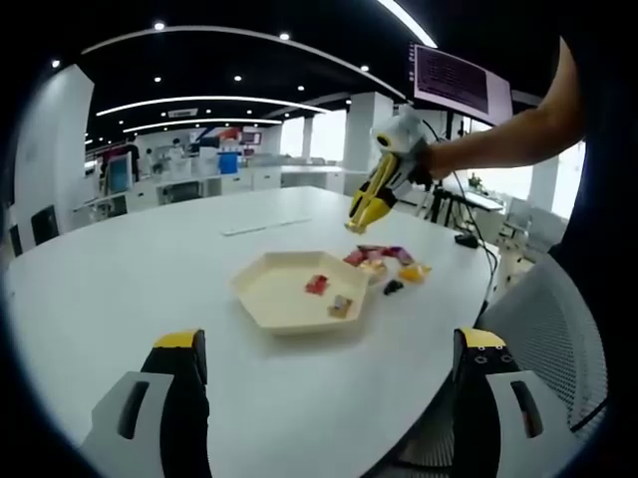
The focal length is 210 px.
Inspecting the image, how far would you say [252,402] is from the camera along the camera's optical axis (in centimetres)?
15.5

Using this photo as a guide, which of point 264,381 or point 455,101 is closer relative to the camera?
point 264,381

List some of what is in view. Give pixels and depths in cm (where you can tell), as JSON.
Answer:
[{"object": "white table", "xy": [120, 289]}, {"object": "cream hexagonal tray", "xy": [274, 289], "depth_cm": 33.6}]

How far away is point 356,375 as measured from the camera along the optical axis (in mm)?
201

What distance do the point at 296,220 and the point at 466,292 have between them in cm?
54.9

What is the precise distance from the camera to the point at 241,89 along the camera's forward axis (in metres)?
3.81

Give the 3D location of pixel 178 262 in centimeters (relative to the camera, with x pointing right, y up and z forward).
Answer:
(-33.0, -4.5, 38.2)

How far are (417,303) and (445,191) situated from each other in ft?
2.26

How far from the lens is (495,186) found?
302.1 cm

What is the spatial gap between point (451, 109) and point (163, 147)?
7002mm

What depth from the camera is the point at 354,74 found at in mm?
3156

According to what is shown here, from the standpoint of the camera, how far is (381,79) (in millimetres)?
3116

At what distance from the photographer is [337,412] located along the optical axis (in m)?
0.16

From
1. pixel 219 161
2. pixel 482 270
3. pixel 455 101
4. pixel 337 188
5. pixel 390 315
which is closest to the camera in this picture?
pixel 390 315

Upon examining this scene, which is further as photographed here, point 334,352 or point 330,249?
point 330,249

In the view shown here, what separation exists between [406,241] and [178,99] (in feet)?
18.91

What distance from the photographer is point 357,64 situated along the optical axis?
8.704ft

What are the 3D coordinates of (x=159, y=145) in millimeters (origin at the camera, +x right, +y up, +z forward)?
(-5196, 2985, 4458)
